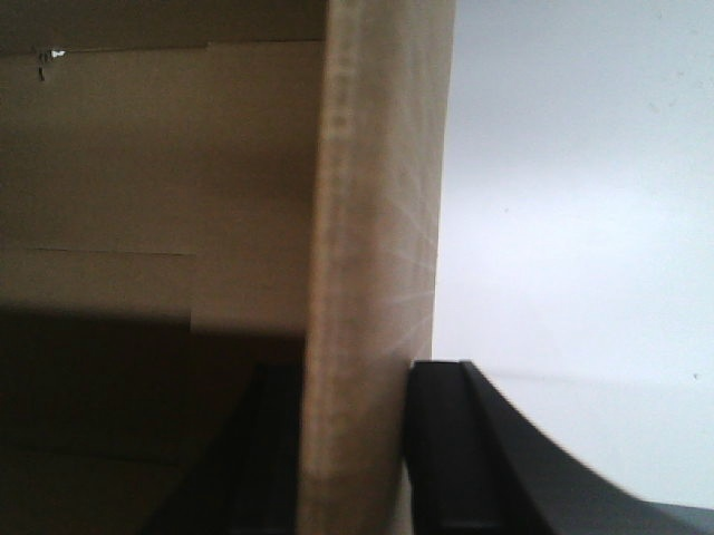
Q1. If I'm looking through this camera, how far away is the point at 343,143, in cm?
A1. It's roughly 6.5 centimetres from the lens.

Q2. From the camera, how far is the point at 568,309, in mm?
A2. Estimated at 404 millimetres.

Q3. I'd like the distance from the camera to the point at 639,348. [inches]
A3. 15.4 inches, roughly.

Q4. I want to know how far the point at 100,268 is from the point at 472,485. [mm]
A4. Around 354 millimetres.

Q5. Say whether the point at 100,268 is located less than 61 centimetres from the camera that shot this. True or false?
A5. true

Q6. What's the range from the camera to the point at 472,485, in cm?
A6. It's about 7.4 centimetres away.

